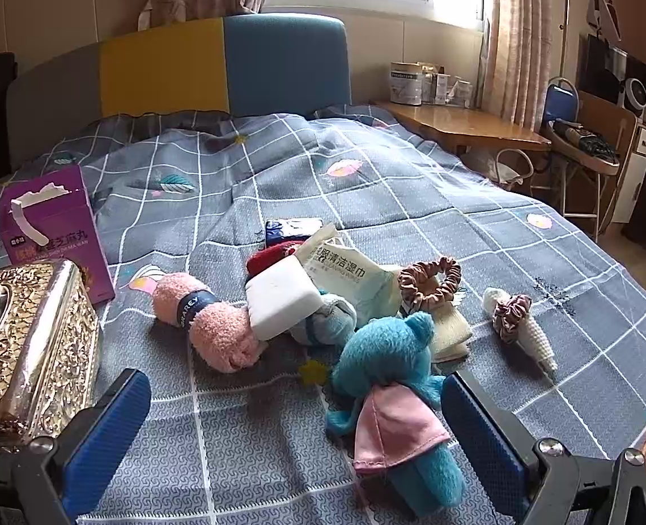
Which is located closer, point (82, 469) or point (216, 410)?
point (82, 469)

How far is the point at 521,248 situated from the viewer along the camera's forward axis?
46.3 cm

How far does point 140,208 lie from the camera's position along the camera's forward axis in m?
0.534

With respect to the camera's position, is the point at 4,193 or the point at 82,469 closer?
the point at 82,469

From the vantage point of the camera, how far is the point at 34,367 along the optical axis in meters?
0.148

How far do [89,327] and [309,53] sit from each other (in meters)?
0.971

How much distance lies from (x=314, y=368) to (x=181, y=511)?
0.161m

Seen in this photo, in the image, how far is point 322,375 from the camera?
0.283m

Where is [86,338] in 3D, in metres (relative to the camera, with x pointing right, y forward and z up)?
(-0.193, 0.233, -0.062)

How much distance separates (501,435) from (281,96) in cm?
102.5

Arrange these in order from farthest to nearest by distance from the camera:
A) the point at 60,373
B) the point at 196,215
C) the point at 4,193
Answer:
the point at 196,215 → the point at 4,193 → the point at 60,373

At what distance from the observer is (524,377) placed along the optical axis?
0.277 metres

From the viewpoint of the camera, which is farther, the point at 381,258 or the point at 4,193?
the point at 381,258

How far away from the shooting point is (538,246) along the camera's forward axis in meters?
0.473

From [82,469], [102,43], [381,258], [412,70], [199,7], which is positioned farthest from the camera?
[412,70]

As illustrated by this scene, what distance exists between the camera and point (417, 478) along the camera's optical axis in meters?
0.185

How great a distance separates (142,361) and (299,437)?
15.8 cm

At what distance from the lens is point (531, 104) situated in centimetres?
126.0

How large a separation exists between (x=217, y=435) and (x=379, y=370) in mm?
129

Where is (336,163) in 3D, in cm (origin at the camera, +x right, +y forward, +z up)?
(2.6, 60.7, 17.6)

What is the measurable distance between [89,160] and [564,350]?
96.6 centimetres

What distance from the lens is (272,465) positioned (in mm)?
211

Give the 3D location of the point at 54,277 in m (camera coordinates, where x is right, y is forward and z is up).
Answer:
(-0.207, 0.212, -0.011)
